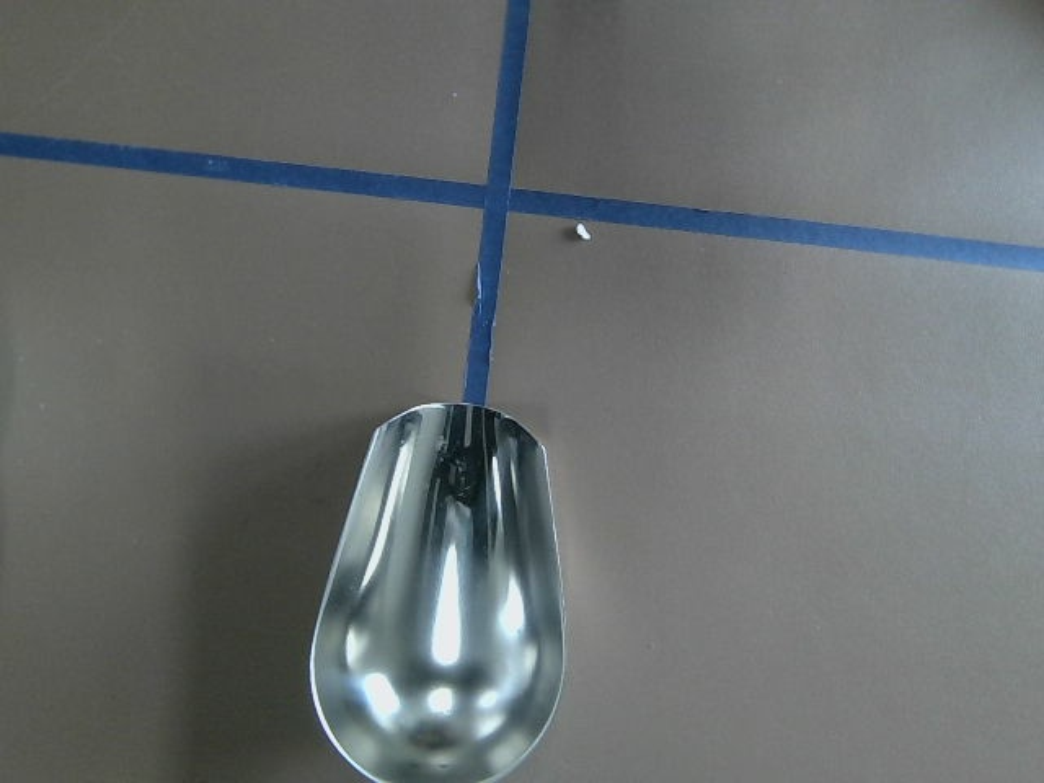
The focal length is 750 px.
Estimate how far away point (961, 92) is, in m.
0.324
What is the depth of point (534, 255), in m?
0.325
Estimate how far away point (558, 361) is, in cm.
32.6
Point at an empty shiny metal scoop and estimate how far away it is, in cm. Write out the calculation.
Location: (439, 637)
Opposite edges: (325, 592), (561, 592)
Apparent size = 561 - 325 = 236 px
True size ≈ 9.6 cm
Depth = focal length * true size / apparent size = 750 * 9.6 / 236 = 30.5 cm
